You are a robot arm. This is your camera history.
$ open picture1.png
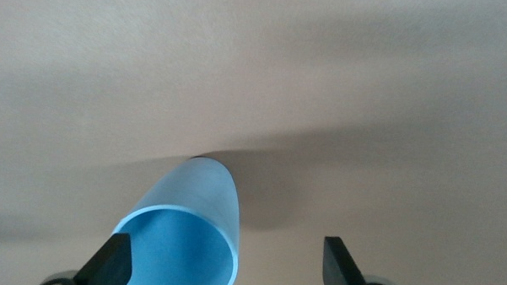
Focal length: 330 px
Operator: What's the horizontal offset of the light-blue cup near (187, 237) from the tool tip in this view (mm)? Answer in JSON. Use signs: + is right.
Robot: {"right_mm": -39}
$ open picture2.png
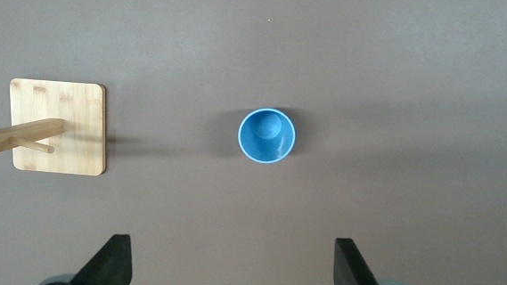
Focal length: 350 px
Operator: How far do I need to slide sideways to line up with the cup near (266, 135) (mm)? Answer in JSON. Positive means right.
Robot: {"right_mm": 30}
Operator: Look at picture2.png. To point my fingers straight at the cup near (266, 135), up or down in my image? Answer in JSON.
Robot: {"answer": "up"}
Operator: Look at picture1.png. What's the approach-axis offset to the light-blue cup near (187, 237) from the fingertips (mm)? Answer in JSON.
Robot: {"answer_mm": 98}
